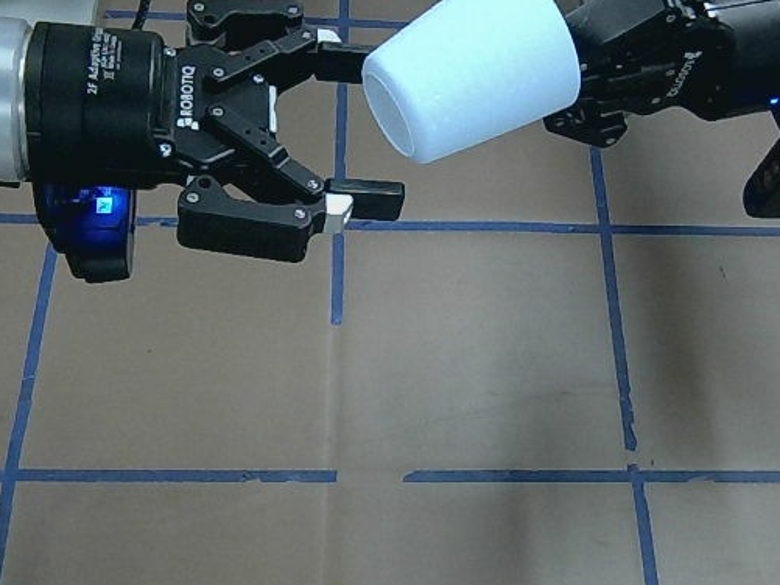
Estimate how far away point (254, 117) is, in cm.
51.6
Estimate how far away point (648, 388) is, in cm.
90.2
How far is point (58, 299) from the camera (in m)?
0.919
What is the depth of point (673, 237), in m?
0.982
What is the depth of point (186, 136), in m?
0.502
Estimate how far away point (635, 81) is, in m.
0.568
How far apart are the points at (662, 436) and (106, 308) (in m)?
0.474
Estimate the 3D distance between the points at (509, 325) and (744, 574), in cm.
27.5
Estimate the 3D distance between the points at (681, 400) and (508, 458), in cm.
15.7
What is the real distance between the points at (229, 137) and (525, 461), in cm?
44.7
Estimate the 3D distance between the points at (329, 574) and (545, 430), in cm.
20.8
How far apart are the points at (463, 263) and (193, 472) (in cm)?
29.2
